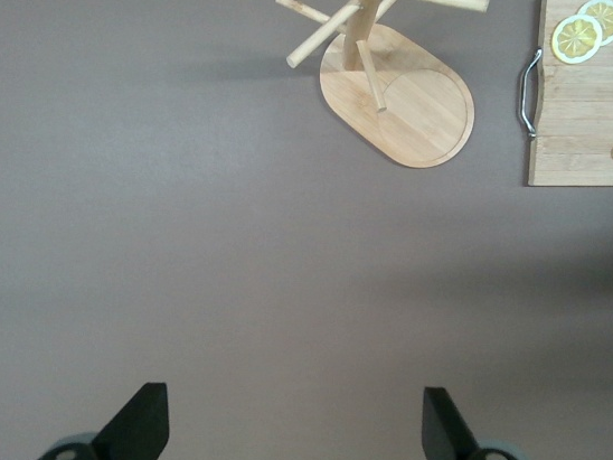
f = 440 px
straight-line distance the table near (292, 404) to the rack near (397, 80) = 48.6 cm.
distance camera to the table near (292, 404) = 64.3 cm.
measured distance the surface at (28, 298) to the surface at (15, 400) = 16.4 cm.
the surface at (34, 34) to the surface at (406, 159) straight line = 51.9 cm.
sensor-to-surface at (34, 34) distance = 59.0 cm.
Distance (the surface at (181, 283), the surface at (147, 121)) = 22.8 cm.
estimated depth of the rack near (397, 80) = 57.1 cm.
